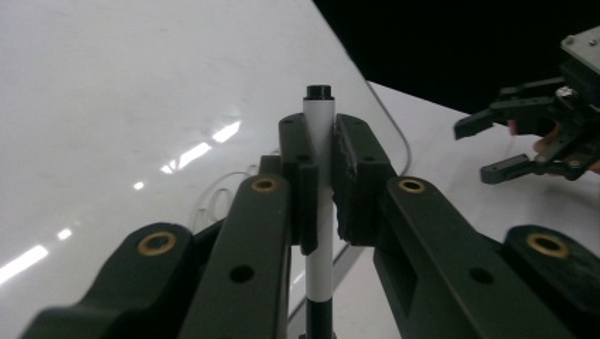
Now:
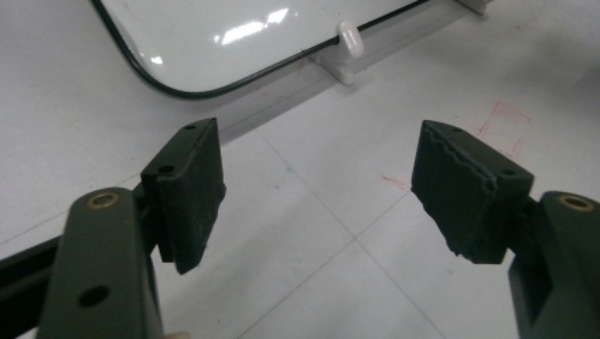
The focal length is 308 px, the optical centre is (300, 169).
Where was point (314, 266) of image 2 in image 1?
out of view
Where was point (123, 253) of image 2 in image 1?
on the gripper
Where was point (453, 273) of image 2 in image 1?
out of view
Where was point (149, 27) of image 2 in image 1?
out of view
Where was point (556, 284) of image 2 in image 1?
on the gripper
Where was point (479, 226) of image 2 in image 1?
on the gripper
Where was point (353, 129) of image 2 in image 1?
out of view
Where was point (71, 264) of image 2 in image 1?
on the gripper
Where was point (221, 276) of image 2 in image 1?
out of view
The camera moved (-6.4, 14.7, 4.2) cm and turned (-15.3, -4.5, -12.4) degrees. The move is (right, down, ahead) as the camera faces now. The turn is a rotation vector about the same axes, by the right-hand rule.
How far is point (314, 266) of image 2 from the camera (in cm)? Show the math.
Same point in image 1: out of view, so can't triangulate
Estimated depth ≈ 14.0 cm
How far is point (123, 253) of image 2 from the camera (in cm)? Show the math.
Same point in image 1: it moves with the camera, so can't triangulate
Estimated depth ≈ 6.0 cm
